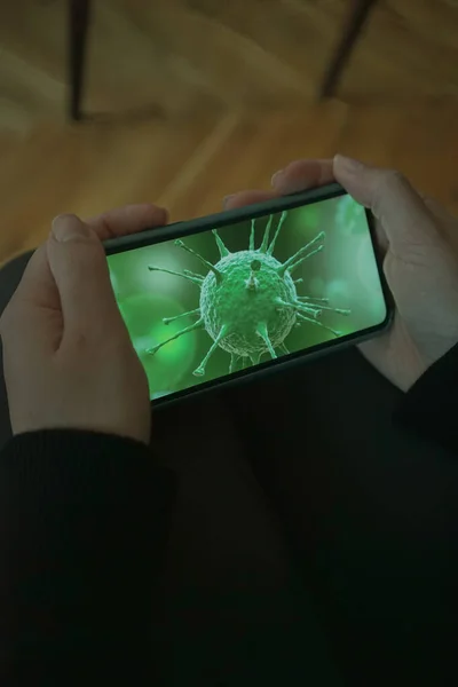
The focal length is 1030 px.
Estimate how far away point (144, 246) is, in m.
0.504
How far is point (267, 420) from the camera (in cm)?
54.2
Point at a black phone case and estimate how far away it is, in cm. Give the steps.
Location: (241, 218)
Edges: (105, 241), (387, 325)
Apparent size = sqrt((387 - 105)**2 + (325 - 241)**2) = 294 px
True size ~ 14.8 cm
Depth = focal length * true size / apparent size = 1030 * 14.8 / 294 = 51.9 cm
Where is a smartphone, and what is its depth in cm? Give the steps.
Location: (249, 290)
Edges: (125, 322), (377, 258)
Apparent size = sqrt((377 - 125)**2 + (322 - 258)**2) = 260 px
True size ~ 13.2 cm
Depth = focal length * true size / apparent size = 1030 * 13.2 / 260 = 52.3 cm
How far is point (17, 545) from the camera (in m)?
0.413
